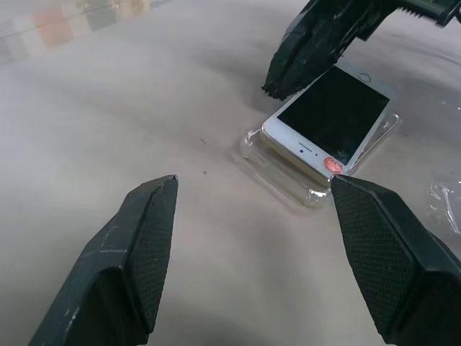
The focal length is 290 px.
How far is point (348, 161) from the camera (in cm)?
15.7
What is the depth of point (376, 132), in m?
0.194
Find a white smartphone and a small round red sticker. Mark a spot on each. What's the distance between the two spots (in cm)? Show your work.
White smartphone: at (322, 129), depth ~ 16.7 cm
Small round red sticker: at (335, 167), depth ~ 15.2 cm
Difference across the image ~ 2.3 cm
Depth difference = 16.7 - 15.2 = 1.5 cm
Total distance = sqrt(difference across the image**2 + depth difference**2) = sqrt(2.3**2 + 1.5**2) = 2.7 cm
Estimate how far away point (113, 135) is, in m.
0.151
